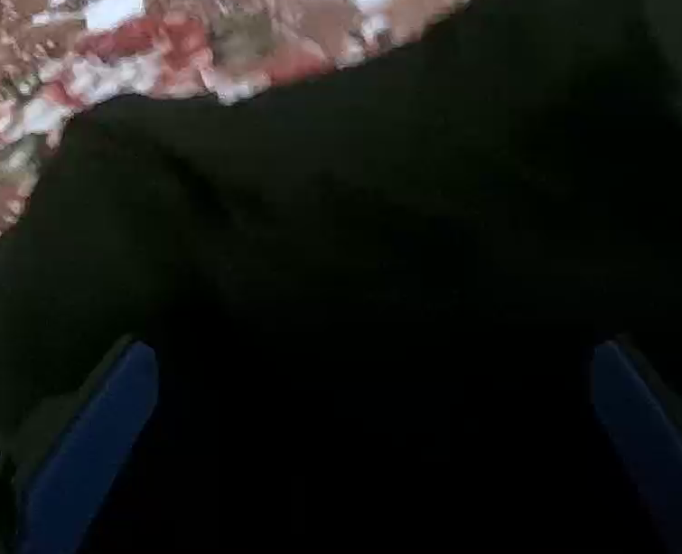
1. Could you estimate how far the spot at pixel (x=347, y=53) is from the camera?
0.371 m
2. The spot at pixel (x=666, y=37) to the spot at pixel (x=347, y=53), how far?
0.219 m
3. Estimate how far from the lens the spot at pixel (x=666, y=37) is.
0.279 m
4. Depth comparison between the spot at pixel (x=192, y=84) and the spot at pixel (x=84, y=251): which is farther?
The spot at pixel (x=192, y=84)
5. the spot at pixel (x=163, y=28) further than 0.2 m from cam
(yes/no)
Yes
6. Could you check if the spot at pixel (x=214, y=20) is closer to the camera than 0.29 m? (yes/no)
No
